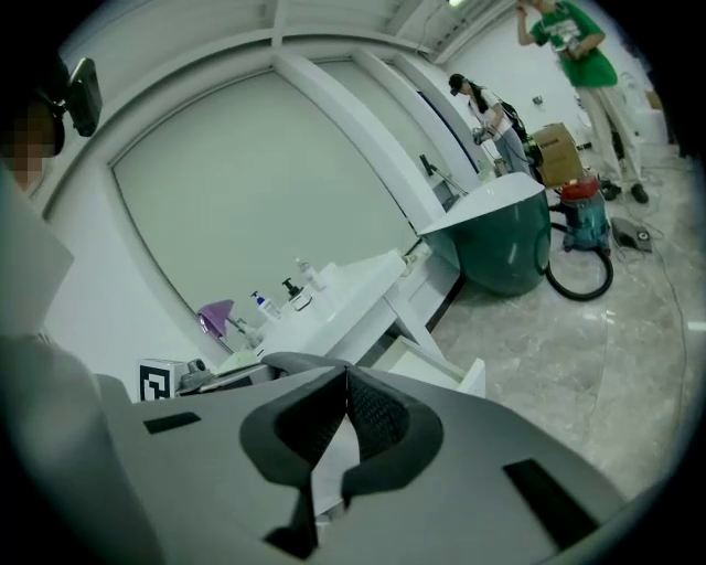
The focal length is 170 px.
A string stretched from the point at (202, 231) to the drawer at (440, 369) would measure 1.214 m.
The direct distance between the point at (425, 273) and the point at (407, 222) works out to 0.470 m.
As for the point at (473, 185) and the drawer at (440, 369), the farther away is the point at (473, 185).
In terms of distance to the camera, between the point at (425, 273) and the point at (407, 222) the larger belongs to the point at (407, 222).
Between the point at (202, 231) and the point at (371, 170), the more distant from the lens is the point at (371, 170).
